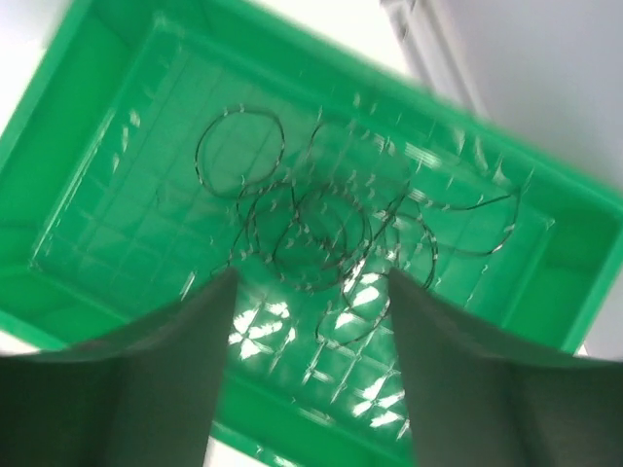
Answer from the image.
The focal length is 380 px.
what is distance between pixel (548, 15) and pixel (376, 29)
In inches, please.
Approximately 4.8in.
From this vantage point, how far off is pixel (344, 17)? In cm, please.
It's roughly 30.6cm from the lens.
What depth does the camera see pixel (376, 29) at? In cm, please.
About 30.7cm from the camera.
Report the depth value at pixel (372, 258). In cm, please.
29.6cm.
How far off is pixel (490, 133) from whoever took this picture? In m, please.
Depth: 0.245m.
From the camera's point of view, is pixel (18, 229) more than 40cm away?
nope
